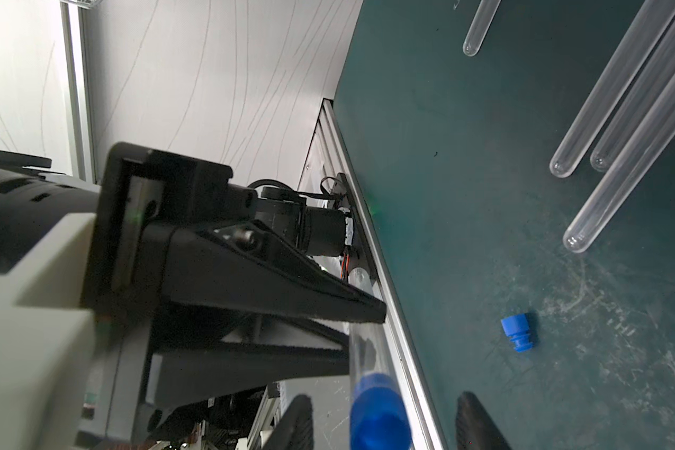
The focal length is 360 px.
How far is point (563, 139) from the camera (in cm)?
22.4
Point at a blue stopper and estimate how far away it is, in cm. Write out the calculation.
Pixel: (377, 422)
Edge pixels: (349, 423), (407, 421)
Size in pixels = √((407 − 349)² + (423 − 421)²) = 58 px
Physical size ≈ 1.4 cm
Distance = focal length × physical size / size in pixels = 360 × 1.4 / 58 = 8.7 cm
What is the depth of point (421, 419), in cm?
31.3
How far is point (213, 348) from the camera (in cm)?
12.5
